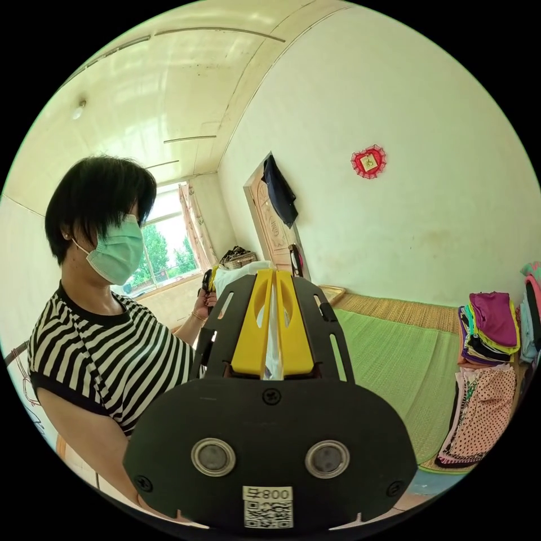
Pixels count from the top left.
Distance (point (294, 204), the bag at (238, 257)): 1.52 meters
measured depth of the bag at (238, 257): 2.82 meters
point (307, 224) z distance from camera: 1.64 meters
